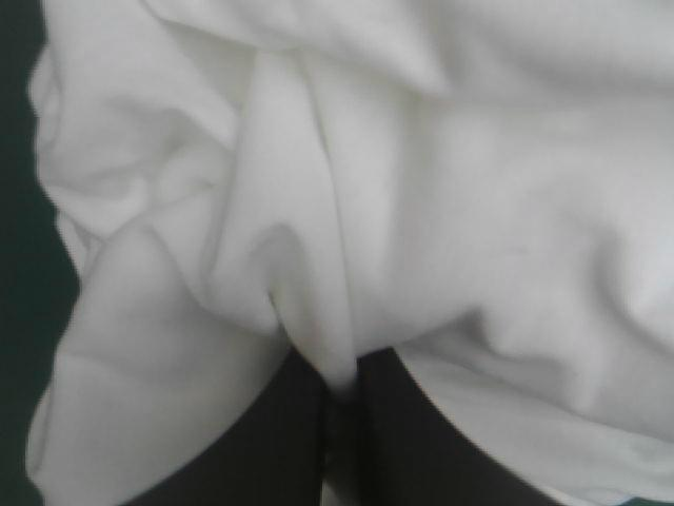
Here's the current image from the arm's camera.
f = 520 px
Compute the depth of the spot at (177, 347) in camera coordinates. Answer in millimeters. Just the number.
123

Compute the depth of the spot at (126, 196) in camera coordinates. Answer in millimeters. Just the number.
119

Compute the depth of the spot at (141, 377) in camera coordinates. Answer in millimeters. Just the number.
124

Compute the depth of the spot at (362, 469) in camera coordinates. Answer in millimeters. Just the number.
95

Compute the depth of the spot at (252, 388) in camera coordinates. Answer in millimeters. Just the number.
123

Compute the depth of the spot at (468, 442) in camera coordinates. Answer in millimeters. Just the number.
75

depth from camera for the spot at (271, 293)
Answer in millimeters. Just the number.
110

